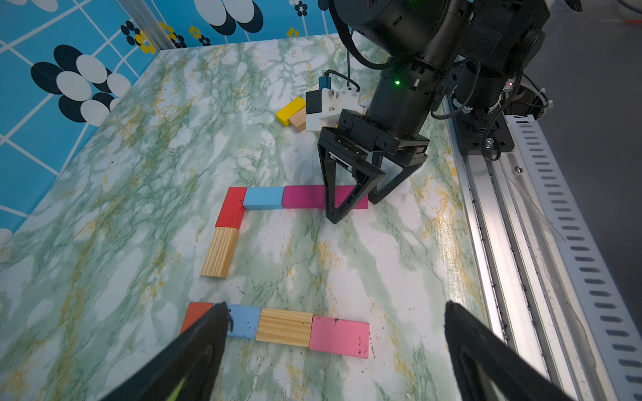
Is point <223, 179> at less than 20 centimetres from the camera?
No.

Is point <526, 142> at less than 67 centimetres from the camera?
Yes.

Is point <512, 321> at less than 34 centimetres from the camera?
Yes.

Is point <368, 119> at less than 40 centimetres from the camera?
Yes.

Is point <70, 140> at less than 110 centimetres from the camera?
Yes.

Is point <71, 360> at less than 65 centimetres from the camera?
Yes.

